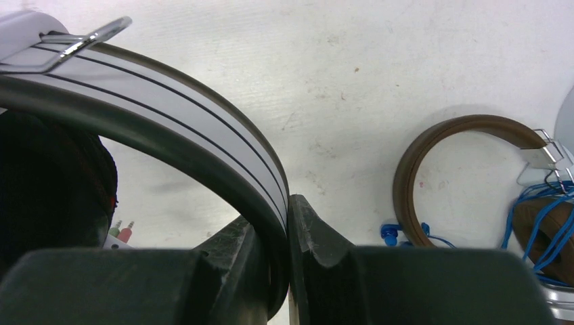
(1) What's the distance to the spot at (189,51) from the camera position?
Solution: About 28.5 centimetres
(2) I need the actual distance from the spot at (304,212) to the spot at (273,128), not the on-screen one.
Solution: About 19.0 centimetres
(3) What depth does the camera see the spot at (366,231) at?
Solution: About 29.8 centimetres
(4) I need to know which of the spot at (304,212) and the spot at (273,128) is farther from the camera.
Solution: The spot at (273,128)
(5) dist the spot at (42,83) to the spot at (366,231)?
Solution: About 28.4 centimetres
(6) In this picture, how far from the camera is the spot at (42,83)?
Solution: About 6.8 centimetres
(7) In this picture, how far from the camera is the spot at (294,45)?
Solution: About 28.4 centimetres
